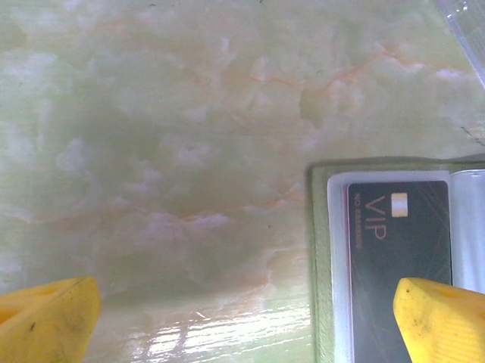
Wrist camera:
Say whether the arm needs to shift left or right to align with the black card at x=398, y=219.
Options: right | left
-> right
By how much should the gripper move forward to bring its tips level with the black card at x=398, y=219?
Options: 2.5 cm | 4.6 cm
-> 4.6 cm
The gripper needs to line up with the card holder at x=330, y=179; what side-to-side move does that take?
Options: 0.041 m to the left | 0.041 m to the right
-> 0.041 m to the right
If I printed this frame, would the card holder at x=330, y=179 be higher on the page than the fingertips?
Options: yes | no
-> yes
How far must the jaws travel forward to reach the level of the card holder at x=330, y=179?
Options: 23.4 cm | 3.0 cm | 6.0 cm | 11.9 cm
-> 6.0 cm
